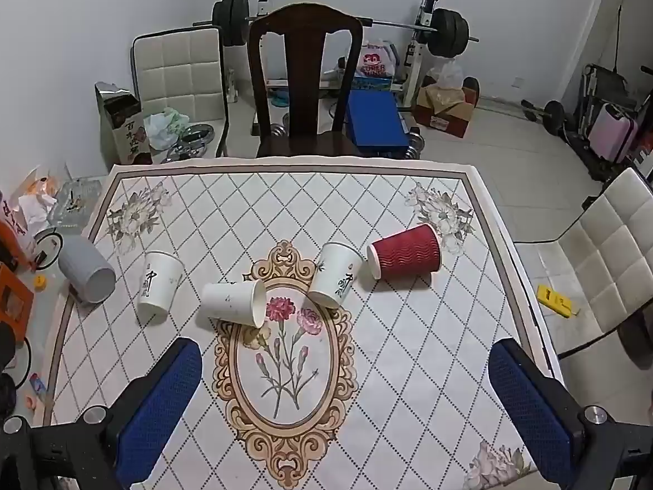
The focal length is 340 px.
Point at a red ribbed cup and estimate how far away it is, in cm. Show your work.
Location: (410, 252)
Edges: (370, 267), (439, 244)
Size in pixels = √((439 − 370)² + (267 − 244)²) = 73 px
Physical size ≈ 11.9 cm
Distance = focal length × physical size / size in pixels = 340 × 11.9 / 73 = 55.4 cm
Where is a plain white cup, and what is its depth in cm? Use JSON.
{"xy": [163, 269], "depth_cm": 48.9}
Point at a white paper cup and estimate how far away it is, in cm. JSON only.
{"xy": [228, 302], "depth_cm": 47.1}
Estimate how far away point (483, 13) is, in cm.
194.7
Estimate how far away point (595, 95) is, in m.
2.13
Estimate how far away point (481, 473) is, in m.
0.40
